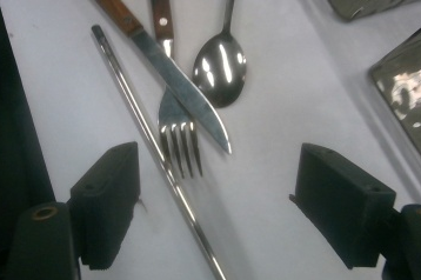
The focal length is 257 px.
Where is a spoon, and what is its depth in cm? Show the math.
Location: (219, 62)
Endpoints: (200, 49), (244, 58)
Apparent span = √((244 - 200)² + (58 - 49)²) = 45 px
Physical span ≈ 3.1 cm
Depth = focal length · physical span / apparent span = 257 · 3.1 / 45 = 17.7 cm
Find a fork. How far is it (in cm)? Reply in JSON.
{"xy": [185, 144], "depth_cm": 16.7}
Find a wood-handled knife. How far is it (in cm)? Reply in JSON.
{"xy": [181, 76], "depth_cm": 17.6}
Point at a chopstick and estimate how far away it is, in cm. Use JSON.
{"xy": [146, 135], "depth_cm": 16.9}
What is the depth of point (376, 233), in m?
0.068
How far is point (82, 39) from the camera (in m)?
0.183
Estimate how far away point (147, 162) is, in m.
0.164
